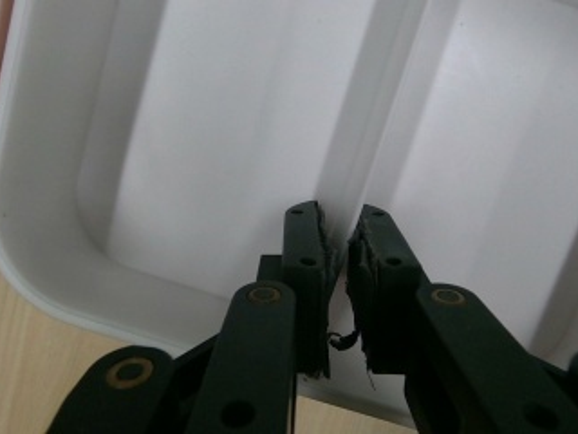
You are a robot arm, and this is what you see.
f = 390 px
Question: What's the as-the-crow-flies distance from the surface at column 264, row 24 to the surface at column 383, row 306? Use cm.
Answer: 12.8 cm.

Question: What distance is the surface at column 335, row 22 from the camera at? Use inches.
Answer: 6.1 in.

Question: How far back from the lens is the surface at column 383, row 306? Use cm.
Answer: 7.9 cm.

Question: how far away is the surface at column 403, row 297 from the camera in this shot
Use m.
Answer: 0.078 m.

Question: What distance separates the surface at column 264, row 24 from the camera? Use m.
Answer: 0.159 m.

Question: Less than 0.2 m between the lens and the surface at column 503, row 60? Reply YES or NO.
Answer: YES.

